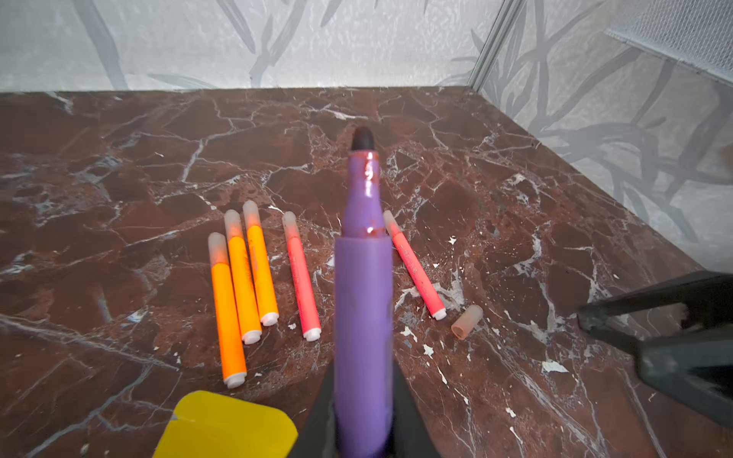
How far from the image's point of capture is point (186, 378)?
0.624 feet

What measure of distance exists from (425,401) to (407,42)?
25.60 inches

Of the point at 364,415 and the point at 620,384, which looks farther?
the point at 620,384

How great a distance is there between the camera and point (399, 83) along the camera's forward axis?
0.650 m

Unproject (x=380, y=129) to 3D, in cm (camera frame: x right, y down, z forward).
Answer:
(2.8, -16.7, 46.7)

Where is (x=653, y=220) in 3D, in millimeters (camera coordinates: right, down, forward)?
(570, -13, 507)

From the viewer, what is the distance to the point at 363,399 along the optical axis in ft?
0.198

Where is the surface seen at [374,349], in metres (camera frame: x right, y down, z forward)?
(0.002, 0.027, 0.060)

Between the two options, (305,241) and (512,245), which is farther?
(512,245)

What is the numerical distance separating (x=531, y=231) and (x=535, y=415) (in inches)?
9.25

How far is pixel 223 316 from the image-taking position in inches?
8.22

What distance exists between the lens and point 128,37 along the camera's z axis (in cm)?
37.8

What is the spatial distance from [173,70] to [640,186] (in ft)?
2.920

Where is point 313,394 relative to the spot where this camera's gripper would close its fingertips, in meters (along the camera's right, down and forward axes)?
(-0.040, 0.071, 0.107)

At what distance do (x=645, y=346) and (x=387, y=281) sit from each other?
13.0 cm

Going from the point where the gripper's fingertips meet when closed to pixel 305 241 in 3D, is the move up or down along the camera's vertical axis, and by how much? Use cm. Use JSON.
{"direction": "up", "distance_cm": 3.6}

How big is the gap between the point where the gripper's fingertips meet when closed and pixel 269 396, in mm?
141

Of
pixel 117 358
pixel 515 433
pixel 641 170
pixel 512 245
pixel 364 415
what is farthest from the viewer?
pixel 641 170

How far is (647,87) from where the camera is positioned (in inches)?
18.82

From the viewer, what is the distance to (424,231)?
1.100 ft

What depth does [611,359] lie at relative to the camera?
0.904ft

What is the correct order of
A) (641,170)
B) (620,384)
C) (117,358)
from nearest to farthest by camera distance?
(117,358) → (620,384) → (641,170)

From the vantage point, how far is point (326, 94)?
50.5 cm

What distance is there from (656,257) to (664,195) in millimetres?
173

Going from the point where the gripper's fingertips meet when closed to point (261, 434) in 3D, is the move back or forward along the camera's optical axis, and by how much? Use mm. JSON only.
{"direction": "forward", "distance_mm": 77}

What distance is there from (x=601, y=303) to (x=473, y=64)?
74.5cm
